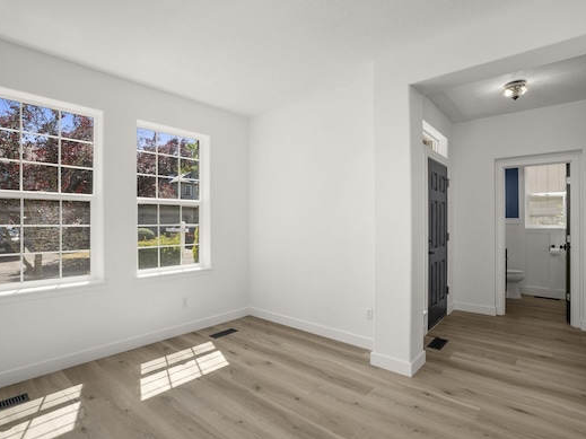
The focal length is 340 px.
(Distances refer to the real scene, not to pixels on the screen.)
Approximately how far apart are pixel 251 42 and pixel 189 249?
2524mm

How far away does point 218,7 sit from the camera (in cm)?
238

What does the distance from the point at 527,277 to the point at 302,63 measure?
5.66 m

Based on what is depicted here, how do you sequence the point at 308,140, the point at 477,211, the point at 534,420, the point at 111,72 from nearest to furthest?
1. the point at 534,420
2. the point at 111,72
3. the point at 308,140
4. the point at 477,211

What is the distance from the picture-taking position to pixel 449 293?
16.4ft

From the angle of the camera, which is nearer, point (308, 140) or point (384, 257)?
point (384, 257)

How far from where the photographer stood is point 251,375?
9.65 feet

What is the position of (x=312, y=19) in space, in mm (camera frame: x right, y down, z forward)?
(142, -1492, 2527)

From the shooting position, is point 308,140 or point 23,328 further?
point 308,140

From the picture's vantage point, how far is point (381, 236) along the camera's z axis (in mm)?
3119

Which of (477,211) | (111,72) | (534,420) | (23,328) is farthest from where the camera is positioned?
(477,211)

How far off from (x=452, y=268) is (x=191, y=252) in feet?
12.3

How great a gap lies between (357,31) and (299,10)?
0.53 m

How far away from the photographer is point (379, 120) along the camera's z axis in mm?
3122

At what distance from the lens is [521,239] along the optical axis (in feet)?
20.5

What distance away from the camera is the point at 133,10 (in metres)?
2.40

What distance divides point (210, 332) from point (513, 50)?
3.98 meters

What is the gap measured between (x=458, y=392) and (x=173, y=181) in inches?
141

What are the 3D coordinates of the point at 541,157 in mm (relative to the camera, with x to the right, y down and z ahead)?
(3355, -840, 4587)

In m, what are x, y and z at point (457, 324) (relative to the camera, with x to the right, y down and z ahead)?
(2.13, 1.35, 4.36)

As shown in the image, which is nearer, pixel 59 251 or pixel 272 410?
pixel 272 410

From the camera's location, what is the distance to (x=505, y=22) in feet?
8.06

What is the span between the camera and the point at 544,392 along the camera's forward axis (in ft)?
8.67
